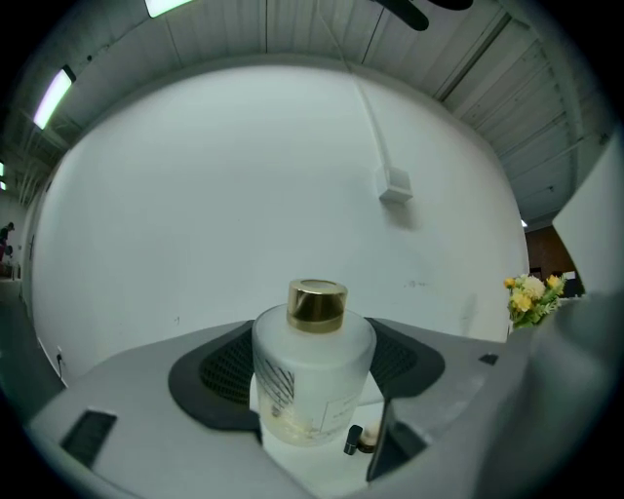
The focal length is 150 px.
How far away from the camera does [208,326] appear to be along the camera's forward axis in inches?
9.89

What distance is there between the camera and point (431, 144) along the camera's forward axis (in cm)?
47.4

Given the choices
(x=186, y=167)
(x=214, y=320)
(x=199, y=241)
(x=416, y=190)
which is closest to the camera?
(x=214, y=320)

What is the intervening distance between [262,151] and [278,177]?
10.1cm

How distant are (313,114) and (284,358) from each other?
0.603 metres

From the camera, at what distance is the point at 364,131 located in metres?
0.408

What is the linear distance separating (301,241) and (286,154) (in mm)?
239

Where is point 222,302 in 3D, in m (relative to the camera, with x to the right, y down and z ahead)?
(-0.183, 0.110, 0.265)

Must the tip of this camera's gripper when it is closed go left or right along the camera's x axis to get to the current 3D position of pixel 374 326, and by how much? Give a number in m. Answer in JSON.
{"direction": "right", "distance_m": 0.029}

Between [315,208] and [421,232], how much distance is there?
31.2 cm

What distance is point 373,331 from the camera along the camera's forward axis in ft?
0.245

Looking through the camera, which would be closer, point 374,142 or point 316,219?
point 316,219

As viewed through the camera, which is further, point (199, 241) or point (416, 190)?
point (416, 190)

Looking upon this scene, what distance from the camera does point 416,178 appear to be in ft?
1.321

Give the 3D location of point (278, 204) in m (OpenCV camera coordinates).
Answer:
(-0.075, -0.101, 0.318)

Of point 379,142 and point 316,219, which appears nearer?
point 316,219

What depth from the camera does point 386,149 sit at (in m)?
0.405

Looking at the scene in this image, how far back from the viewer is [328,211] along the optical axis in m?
0.331

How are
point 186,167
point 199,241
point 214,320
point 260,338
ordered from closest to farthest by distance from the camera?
point 260,338, point 214,320, point 199,241, point 186,167

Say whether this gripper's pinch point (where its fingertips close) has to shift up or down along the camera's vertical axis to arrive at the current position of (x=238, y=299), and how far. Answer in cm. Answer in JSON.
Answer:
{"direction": "down", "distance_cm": 4.9}

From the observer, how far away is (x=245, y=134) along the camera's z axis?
13.48 inches

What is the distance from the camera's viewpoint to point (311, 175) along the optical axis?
342mm

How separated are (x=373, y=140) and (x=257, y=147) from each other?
36.8 cm

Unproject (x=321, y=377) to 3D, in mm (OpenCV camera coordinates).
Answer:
(4, 55, 51)

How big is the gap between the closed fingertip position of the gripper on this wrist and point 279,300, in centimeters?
19.5

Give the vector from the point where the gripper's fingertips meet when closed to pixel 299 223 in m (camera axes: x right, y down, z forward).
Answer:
(-0.035, -0.109, 0.207)

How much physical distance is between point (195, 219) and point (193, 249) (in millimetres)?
69
